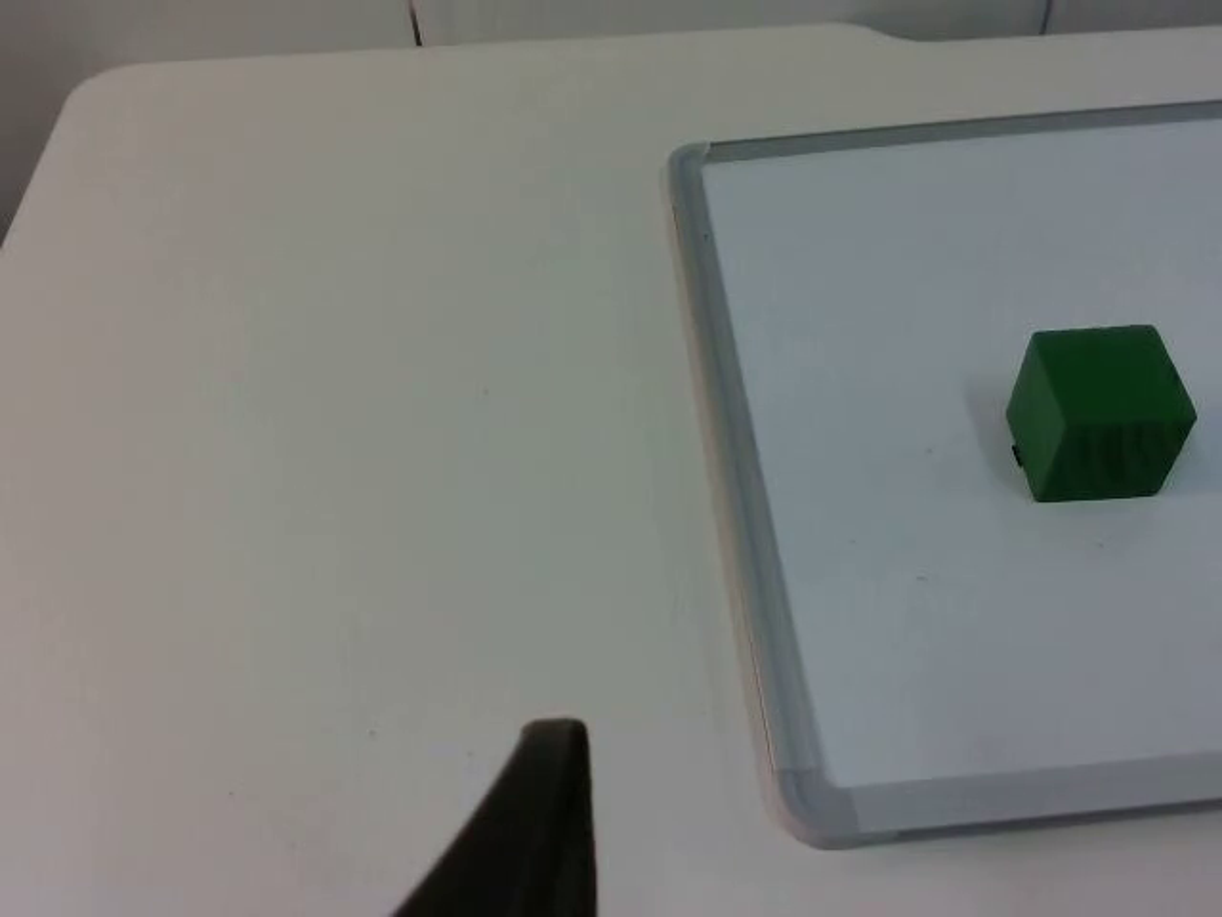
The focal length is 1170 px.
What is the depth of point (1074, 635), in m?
0.441
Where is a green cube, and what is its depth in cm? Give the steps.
Pixel: (1100, 415)
Opposite edges: (1096, 330), (1106, 497)
Size in pixels = √((1106 − 1096)² + (497 − 330)²) = 167 px
Actual size ≈ 6.6 cm
Depth = focal length × actual size ÷ size in pixels = 1170 × 6.6 ÷ 167 = 46.2 cm
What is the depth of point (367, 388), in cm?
54.1
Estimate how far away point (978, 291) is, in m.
0.565
